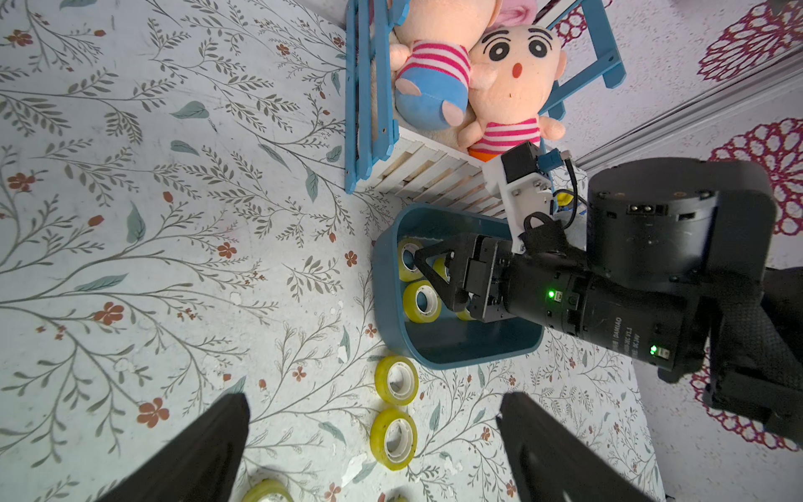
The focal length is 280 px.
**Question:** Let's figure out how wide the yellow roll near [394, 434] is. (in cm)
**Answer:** approx. 5.3 centimetres

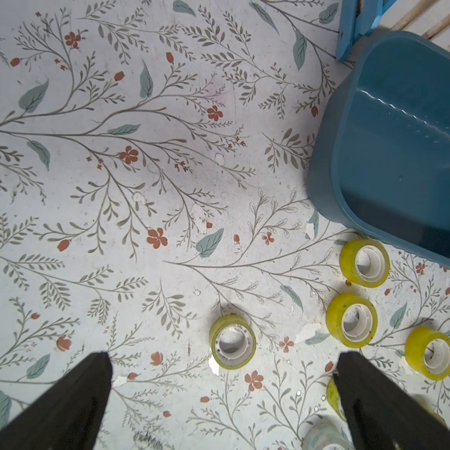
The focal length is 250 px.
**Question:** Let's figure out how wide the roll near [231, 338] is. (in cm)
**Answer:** approx. 4.2 centimetres

